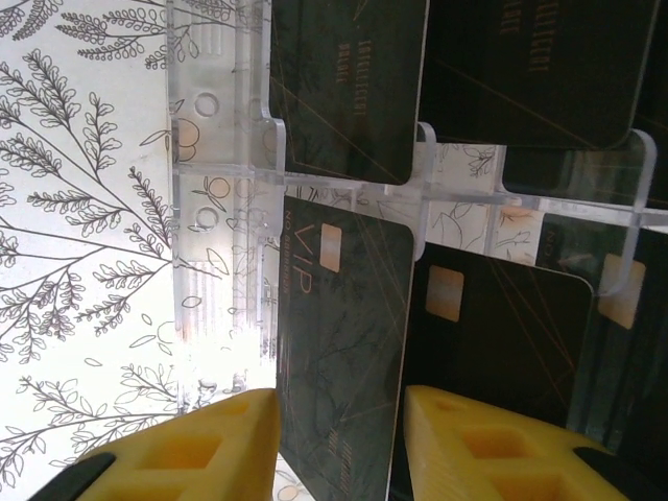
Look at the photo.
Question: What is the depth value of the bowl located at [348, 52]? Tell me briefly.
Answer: I don't see the bowl anywhere in the frame.

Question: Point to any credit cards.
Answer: [344, 85]

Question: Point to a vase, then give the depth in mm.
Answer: I can't answer that: there isn't a vase in the photo.

